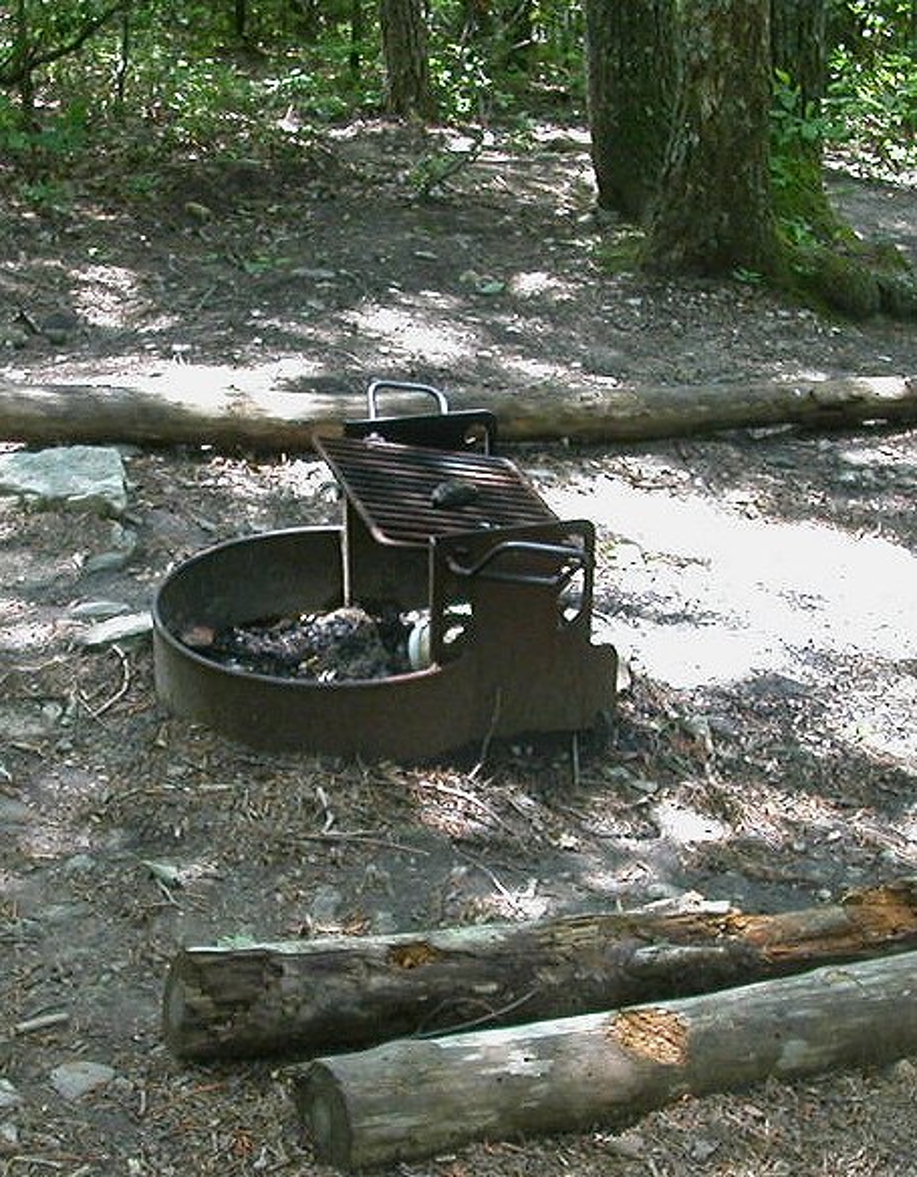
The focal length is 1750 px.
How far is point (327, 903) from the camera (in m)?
3.475
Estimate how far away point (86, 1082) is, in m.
2.924
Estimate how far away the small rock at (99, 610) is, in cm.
465.6
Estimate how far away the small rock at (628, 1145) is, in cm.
277.5
